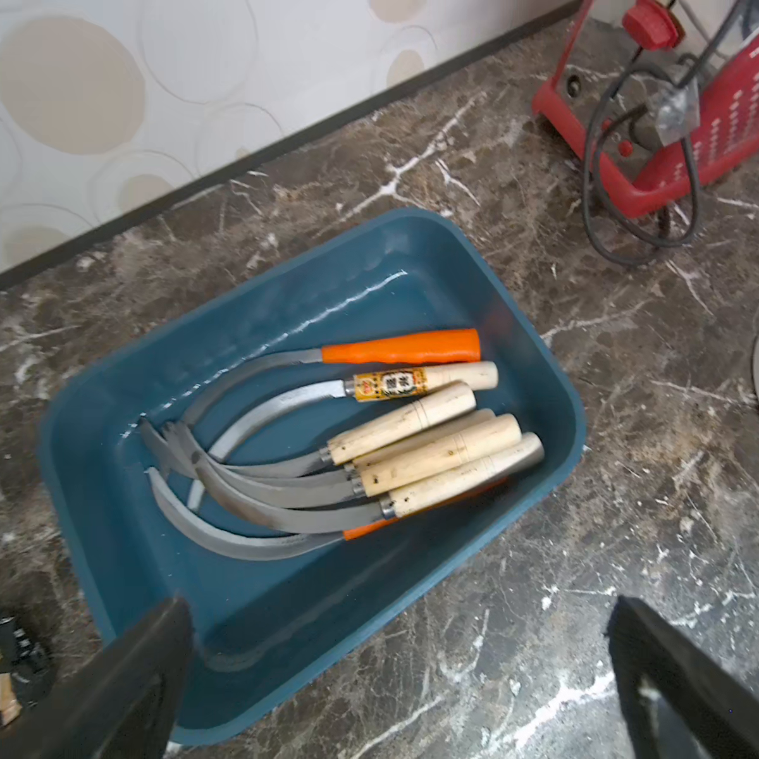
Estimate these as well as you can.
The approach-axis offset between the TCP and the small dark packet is 112 mm.
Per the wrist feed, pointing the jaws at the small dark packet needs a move down.
